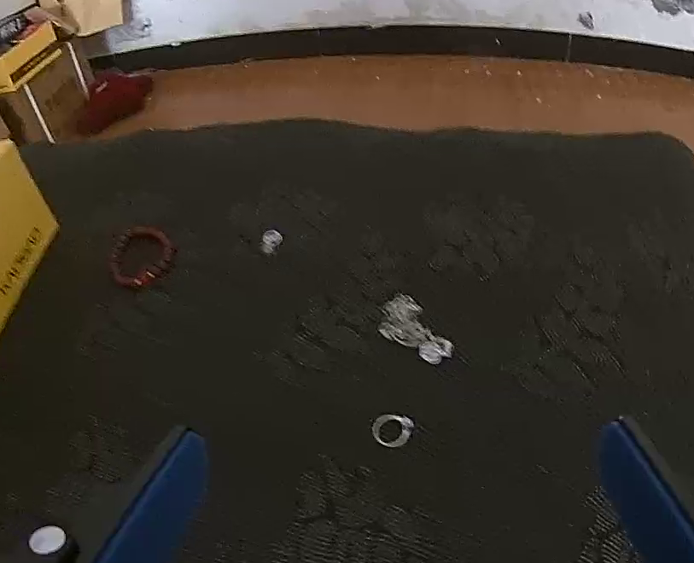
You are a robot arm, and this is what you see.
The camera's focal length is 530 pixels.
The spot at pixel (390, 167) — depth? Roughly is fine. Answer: About 46 centimeters.
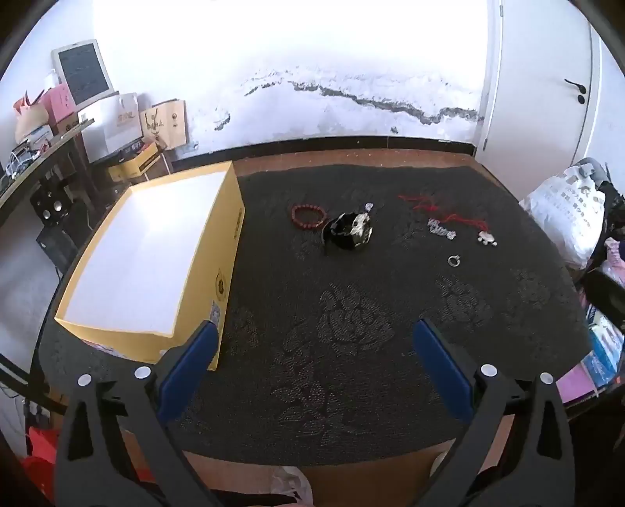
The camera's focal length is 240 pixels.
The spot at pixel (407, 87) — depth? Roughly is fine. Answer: About 127 centimeters.
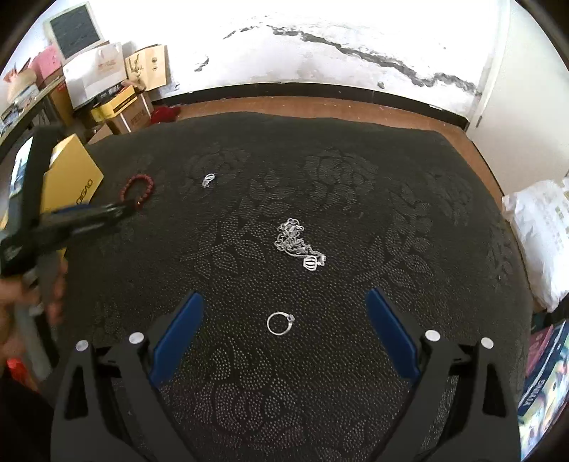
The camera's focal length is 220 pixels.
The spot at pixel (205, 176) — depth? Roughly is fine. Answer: About 26 centimeters.
